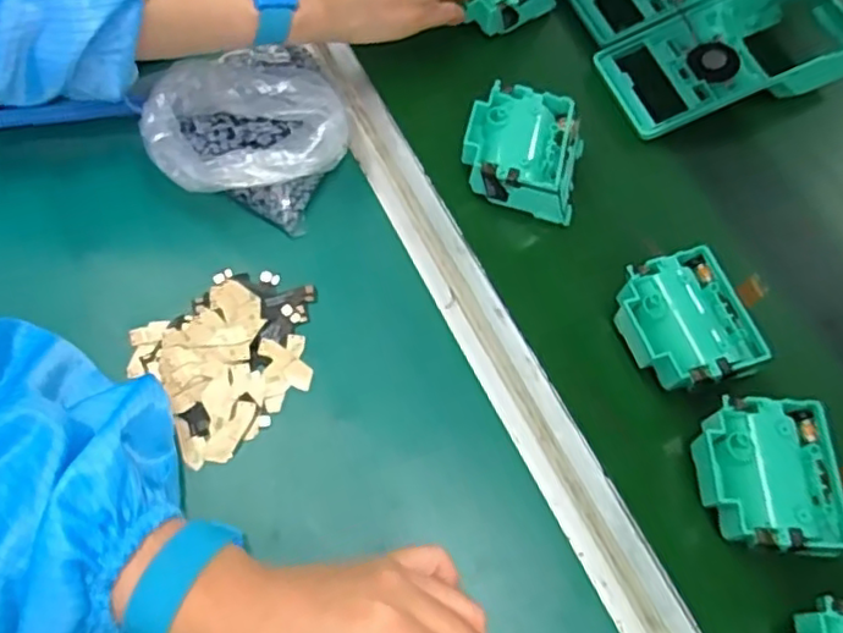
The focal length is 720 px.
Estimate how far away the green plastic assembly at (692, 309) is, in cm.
42.1
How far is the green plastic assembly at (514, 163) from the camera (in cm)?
47.4
